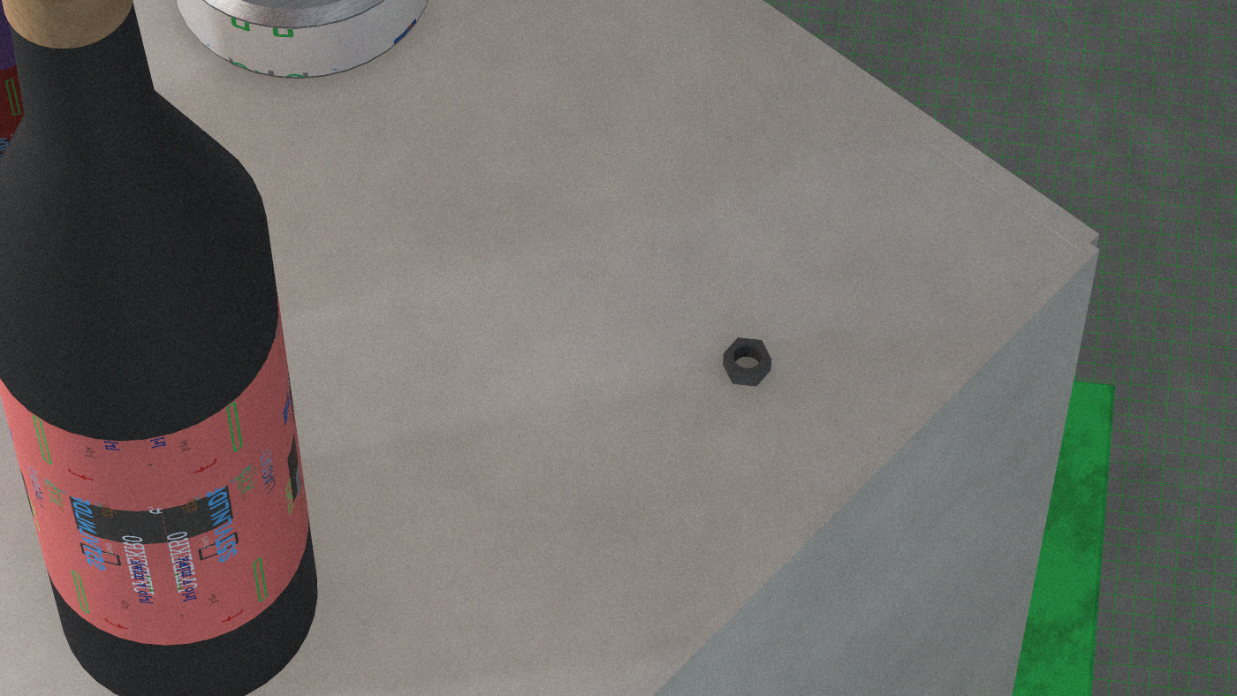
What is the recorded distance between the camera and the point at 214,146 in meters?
0.919

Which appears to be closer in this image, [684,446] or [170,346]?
[170,346]

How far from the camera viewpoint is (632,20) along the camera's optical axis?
1.201 meters

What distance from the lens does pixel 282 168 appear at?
3.835ft

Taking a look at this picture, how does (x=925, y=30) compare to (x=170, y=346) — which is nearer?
(x=170, y=346)

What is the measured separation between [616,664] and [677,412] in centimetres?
8.8

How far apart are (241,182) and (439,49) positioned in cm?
27.8

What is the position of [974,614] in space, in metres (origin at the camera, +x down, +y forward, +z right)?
(0.094, 1.293, 0.125)

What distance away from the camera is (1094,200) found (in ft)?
9.033

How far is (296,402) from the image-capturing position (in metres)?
1.122

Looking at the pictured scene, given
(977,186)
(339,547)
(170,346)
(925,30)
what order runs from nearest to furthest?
1. (170,346)
2. (339,547)
3. (977,186)
4. (925,30)

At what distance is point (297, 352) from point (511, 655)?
0.410ft

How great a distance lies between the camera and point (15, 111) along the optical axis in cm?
101.3

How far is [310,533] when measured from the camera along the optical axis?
1.065 metres

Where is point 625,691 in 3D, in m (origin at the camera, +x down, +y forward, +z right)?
(0.100, 1.068, 0.002)

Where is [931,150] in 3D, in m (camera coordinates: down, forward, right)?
(-0.063, 1.173, 0.100)

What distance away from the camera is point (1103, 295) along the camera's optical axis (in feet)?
8.883

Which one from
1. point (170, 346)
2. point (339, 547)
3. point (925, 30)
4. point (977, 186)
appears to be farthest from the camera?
point (925, 30)

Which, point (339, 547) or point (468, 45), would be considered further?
point (468, 45)

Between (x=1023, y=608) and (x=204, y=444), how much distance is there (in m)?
0.472

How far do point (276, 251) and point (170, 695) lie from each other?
0.162 m

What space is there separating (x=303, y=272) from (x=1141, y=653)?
1491 mm

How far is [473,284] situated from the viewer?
3.756 feet
